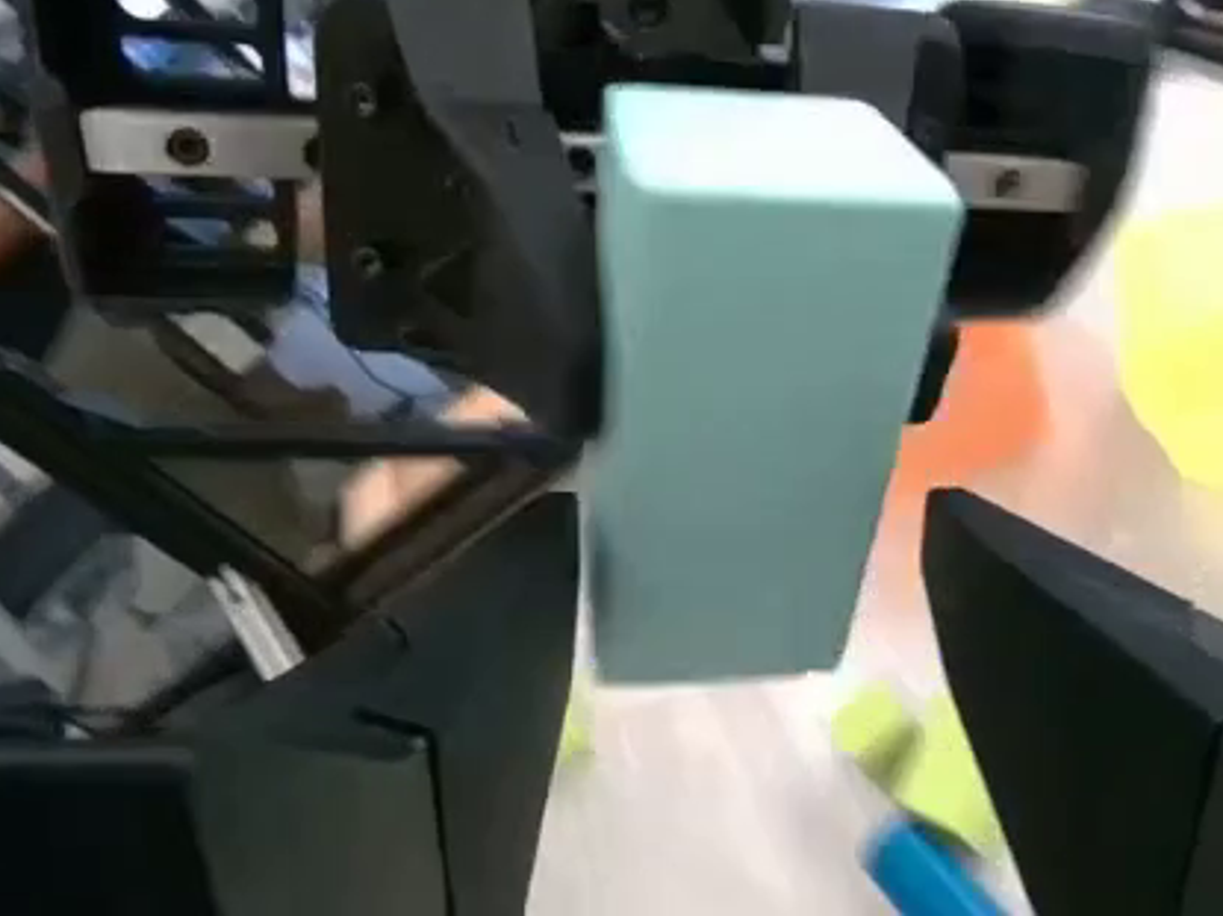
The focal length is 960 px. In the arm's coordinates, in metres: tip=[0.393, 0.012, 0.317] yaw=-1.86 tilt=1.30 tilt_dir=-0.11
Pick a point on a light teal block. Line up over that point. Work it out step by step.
Light teal block: at (779, 210)
Going straight down, the gripper lands at: (777, 544)
Offset right in the image ~ 0.020 m
Offset up in the image ~ 0.004 m
Image right, in the arm's axes = (cos(yaw), sin(yaw)) = (cos(-1.86), sin(-1.86)) = (-0.285, -0.958)
Image up, in the arm's axes = (-sin(yaw), cos(yaw)) = (0.958, -0.285)
Move = offset right * image right + offset up * image up = 0.020 * (-0.285, -0.958) + 0.004 * (0.958, -0.285) = (-0.002, -0.020) m
New position = tip + move = (0.393, 0.012) + (-0.002, -0.020) = (0.391, -0.008) m
Length of the move = sqrt((-0.002)**2 + (-0.020)**2) = 0.02010 m
Lined up before moving (within 0.02 m)? 0.02010 >= 0.02, so no
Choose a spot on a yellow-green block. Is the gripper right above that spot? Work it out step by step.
Yellow-green block: at (941, 793)
Going straight down, the gripper lands at: (777, 544)
Offset right in the image ~ -0.076 m (measured parallel to the ground, though from here the point appears right of the landing spot)
Offset up in the image ~ 0.117 m (measured parallel to the ground, though from here the point appears below the landing spot)
Image right, in the arm's axes = (cos(yaw), sin(yaw)) = (cos(-1.86), sin(-1.86)) = (-0.285, -0.958)
Image up, in the arm's axes = (-sin(yaw), cos(yaw)) = (0.958, -0.285)
Move = offset right * image right + offset up * image up = -0.076 * (-0.285, -0.958) + 0.117 * (0.958, -0.285) = (0.134, 0.039) m
New position = tip + move = (0.393, 0.012) + (0.134, 0.039) = (0.527, 0.051) m
Length of the move = sqrt(0.134**2 + 0.039**2) = 0.140 m
Lined up (within 0.02 m)? 0.140 >= 0.02, so no
